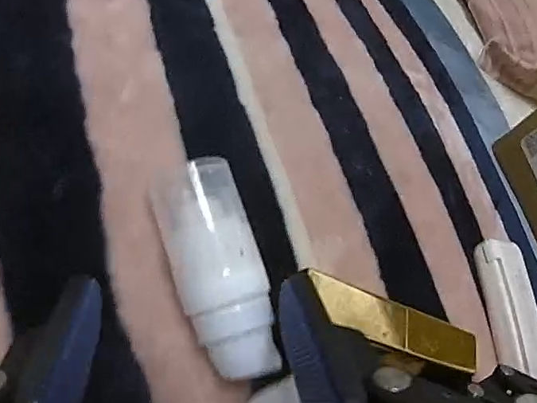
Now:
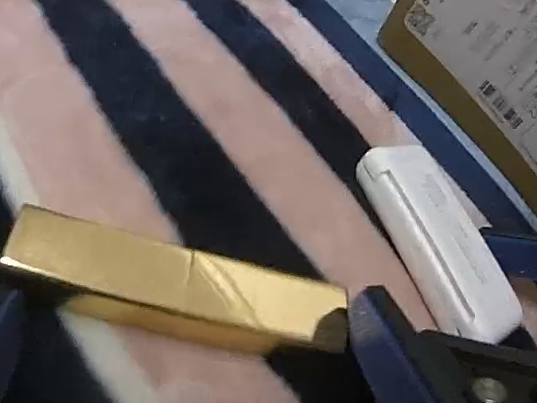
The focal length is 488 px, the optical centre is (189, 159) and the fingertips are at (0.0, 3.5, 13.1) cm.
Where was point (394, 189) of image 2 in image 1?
[500, 273]
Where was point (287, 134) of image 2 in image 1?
[440, 210]
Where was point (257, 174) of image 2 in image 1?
[422, 236]
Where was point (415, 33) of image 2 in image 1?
[526, 153]
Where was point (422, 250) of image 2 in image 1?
[507, 321]
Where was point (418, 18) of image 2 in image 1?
[532, 142]
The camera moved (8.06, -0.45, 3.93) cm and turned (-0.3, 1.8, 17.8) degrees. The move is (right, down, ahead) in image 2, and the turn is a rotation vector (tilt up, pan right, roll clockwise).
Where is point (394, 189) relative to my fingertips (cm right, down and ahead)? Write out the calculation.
In image 1: (500, 273)
Lens distortion: too large to triangulate
Depth by eye ≈ 16.0 cm
Right of the camera ≈ 7.2 cm
Down from the camera ≈ 1.1 cm
Offset = (right, down, depth) − fingertips = (7.2, 1.1, 16.0) − (0.0, 3.5, 13.1) = (7.2, -2.4, 2.9) cm
Is that point where the fingertips would close? no
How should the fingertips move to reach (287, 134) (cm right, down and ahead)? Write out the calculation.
In image 1: (440, 210)
Lens distortion: too large to triangulate
Depth by eye ≈ 18.0 cm
Right of the camera = (x − centre x) × depth / focal length = (287 − 189) × 18.0 / 488 = 3.6 cm
Down from the camera = (y − centre y) × depth / focal length = (134 − 159) × 18.0 / 488 = -0.9 cm
Offset = (right, down, depth) − fingertips = (3.6, -0.9, 18.0) − (0.0, 3.5, 13.1) = (3.6, -4.4, 4.9) cm
Is that point where the fingertips would close? no
